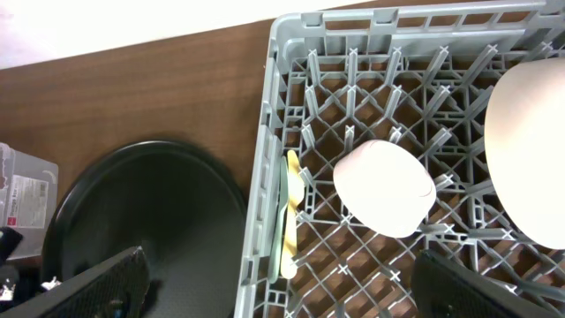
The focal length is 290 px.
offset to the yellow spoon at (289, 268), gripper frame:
right: 0.010m / down: 0.218m / forward: 0.211m
